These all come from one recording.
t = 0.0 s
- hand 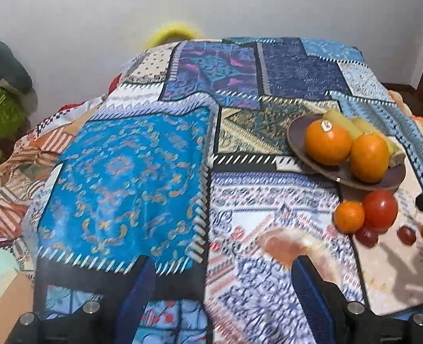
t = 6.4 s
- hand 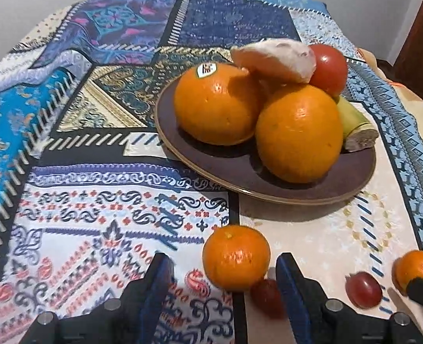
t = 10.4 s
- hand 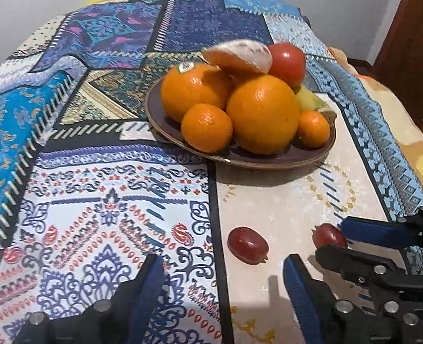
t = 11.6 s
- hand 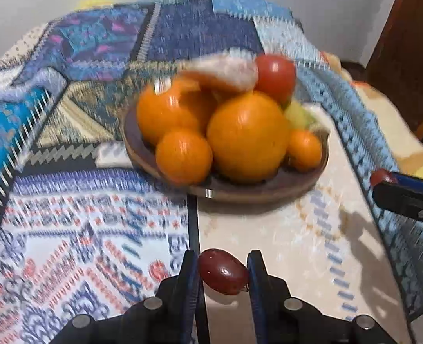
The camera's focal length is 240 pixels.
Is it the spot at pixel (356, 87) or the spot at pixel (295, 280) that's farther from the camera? spot at pixel (356, 87)
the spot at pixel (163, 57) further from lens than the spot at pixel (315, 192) Yep
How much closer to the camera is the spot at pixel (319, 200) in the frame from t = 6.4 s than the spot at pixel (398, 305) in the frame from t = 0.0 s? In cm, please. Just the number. 2.7
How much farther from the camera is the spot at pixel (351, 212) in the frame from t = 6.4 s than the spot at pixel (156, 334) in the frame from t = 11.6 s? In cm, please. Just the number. 9.1
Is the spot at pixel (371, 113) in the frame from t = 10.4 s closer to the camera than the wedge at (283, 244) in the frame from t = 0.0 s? Nope
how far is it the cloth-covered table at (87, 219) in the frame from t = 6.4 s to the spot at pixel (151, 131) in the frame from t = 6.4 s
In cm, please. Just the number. 8.6
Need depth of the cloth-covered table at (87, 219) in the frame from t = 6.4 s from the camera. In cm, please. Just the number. 14.4
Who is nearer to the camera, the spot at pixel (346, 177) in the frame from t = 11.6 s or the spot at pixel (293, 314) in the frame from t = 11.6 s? spot at pixel (293, 314) in the frame from t = 11.6 s
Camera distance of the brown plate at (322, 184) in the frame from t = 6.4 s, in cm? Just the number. 15.6
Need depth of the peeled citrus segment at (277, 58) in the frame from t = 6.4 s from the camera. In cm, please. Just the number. 10.9
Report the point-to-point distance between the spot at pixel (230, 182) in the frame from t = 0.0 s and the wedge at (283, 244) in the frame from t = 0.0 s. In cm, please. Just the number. 10.4
